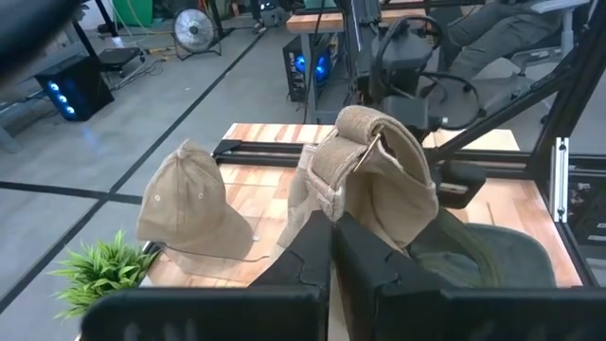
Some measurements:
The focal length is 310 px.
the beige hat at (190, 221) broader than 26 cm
No
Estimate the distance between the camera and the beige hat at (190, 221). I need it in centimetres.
48.6
